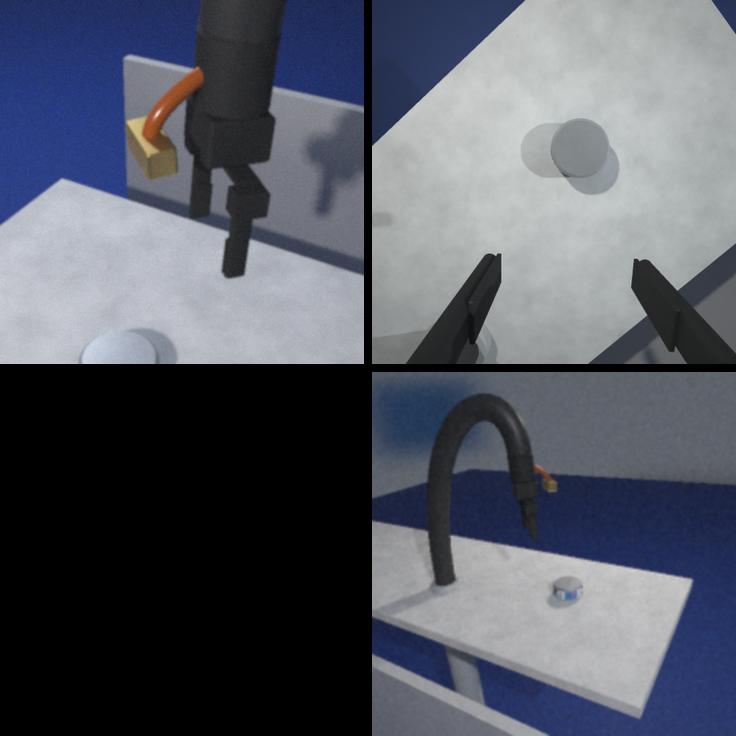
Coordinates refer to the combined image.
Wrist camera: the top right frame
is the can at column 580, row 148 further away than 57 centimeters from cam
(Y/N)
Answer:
N.
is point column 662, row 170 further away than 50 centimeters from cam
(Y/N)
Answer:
N.
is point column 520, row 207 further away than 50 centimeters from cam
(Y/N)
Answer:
N.
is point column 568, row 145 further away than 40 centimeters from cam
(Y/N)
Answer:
N.
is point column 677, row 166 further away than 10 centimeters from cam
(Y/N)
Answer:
Y.
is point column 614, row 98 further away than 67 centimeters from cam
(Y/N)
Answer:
N.
